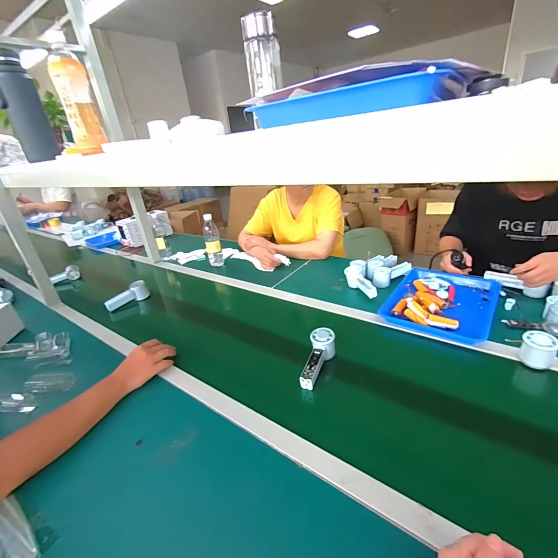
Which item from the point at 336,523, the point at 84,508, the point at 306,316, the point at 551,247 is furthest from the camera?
the point at 306,316

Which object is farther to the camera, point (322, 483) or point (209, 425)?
point (209, 425)

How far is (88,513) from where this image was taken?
1.559 feet

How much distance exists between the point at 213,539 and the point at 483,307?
822 millimetres

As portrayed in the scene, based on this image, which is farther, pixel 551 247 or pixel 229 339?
pixel 551 247

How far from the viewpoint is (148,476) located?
514 mm

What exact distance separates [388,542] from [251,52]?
0.832m

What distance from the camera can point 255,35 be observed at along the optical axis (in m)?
0.554

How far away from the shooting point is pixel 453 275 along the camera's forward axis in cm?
98.1

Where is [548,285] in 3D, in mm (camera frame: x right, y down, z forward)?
(750, 19, 826)

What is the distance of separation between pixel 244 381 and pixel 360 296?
18.99 inches

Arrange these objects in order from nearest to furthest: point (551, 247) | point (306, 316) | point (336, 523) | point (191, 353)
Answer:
point (336, 523), point (191, 353), point (551, 247), point (306, 316)

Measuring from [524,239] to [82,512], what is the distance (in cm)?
142.2

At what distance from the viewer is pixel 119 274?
66.34 inches

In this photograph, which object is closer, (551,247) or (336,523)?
(336,523)

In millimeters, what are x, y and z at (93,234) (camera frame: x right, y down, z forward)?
(-1423, -341, 2276)

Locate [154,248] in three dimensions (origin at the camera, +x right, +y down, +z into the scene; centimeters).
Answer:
(-61.3, -14.8, 146.3)

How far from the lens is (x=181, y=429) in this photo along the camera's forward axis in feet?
1.904

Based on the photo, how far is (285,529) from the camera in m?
0.434

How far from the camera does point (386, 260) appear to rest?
108.3 cm

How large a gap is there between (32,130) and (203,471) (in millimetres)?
940

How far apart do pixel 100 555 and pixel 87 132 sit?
0.767 metres

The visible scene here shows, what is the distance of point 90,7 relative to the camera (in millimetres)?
1110
